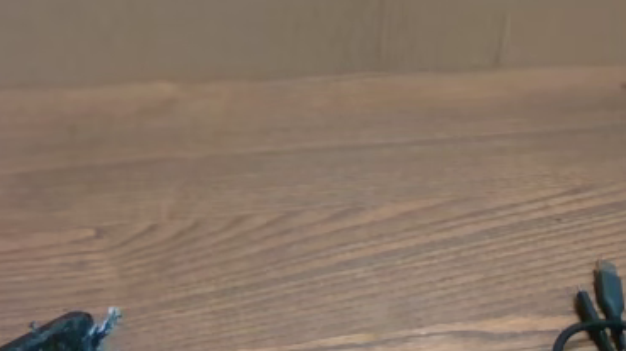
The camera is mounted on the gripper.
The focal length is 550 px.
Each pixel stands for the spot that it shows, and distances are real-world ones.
Euclidean distance the spot at (33, 343) to the spot at (423, 312) - 26.5cm
depth of the spot at (80, 182) - 44.8cm
depth reading for the spot at (489, 26) - 60.9cm
the spot at (197, 26)-the spot at (401, 144) closer to camera - The spot at (401, 144)
viewer distance to the spot at (513, 202) - 40.9cm
